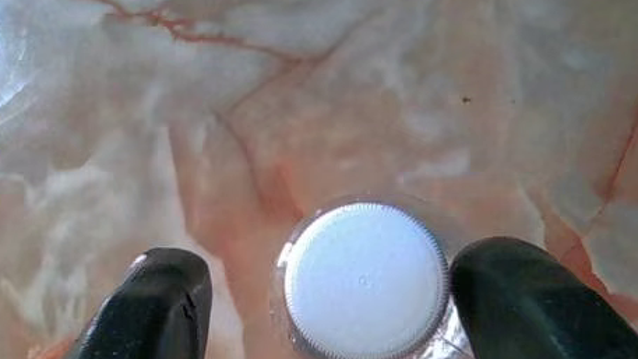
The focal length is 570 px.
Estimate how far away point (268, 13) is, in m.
0.248
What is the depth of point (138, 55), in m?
0.258
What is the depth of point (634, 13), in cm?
21.8
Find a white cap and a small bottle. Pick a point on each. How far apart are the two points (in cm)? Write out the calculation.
White cap: pixel (365, 280), depth: about 9.5 cm
Small bottle: pixel (365, 308), depth: about 9.4 cm
Offset across the image: about 0.5 cm
Depth offset = 9.5 - 9.4 = 0.1 cm
Straight-line distance = sqrt(offset across the image^2 + depth offset^2) = sqrt(0.5^2 + 0.1^2) = 0.5 cm
